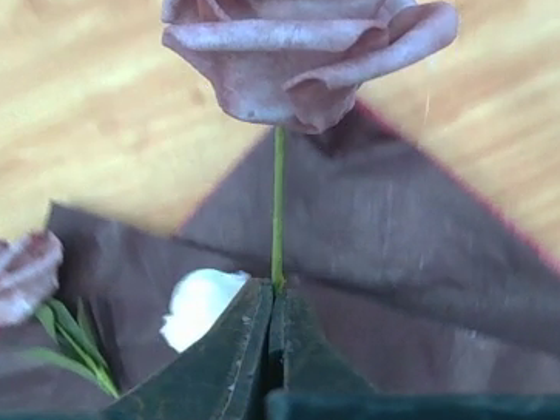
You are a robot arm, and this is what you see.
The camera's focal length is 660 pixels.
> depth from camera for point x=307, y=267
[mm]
295 mm
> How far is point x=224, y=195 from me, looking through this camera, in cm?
31.3 cm
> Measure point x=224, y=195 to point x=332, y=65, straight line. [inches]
8.2 in
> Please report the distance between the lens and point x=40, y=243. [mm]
315 mm
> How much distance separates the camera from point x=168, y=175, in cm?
33.6 cm
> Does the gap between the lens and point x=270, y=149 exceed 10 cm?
Yep
